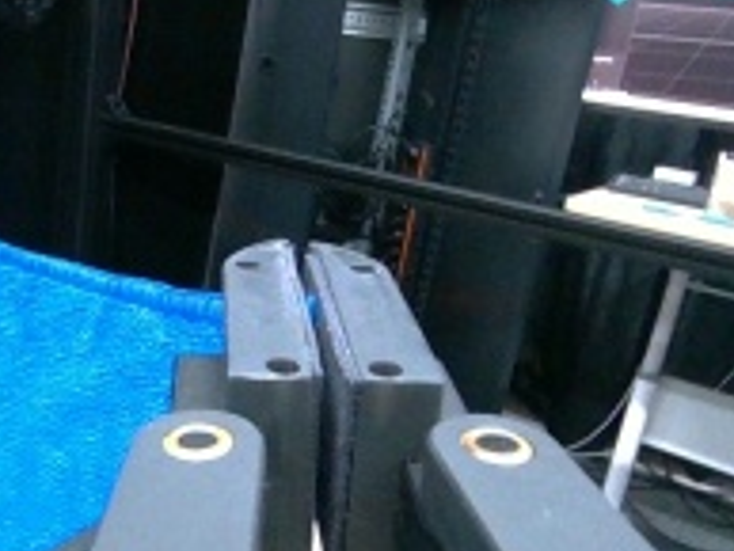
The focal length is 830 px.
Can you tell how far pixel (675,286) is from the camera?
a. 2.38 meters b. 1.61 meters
b
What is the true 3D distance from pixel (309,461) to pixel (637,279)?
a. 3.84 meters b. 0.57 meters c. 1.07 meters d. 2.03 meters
d
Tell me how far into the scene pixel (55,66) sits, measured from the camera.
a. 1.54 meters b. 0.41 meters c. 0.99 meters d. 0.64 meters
a
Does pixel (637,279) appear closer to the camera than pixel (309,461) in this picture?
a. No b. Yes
a
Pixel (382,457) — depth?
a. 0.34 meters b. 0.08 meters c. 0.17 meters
b
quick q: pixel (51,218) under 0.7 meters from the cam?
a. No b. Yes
a
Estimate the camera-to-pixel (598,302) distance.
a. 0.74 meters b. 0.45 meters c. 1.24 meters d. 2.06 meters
d
